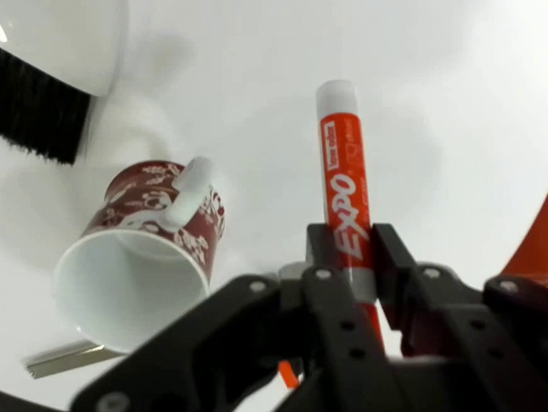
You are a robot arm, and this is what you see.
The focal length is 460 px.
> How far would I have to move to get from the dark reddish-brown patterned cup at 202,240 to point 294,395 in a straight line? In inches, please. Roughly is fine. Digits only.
8
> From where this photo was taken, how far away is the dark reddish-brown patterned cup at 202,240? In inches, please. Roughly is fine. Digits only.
11
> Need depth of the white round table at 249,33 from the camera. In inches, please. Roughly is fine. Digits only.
11
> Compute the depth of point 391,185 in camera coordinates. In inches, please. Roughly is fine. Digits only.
13
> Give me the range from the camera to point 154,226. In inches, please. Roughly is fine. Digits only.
10
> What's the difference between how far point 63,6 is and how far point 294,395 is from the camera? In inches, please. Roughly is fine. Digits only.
7
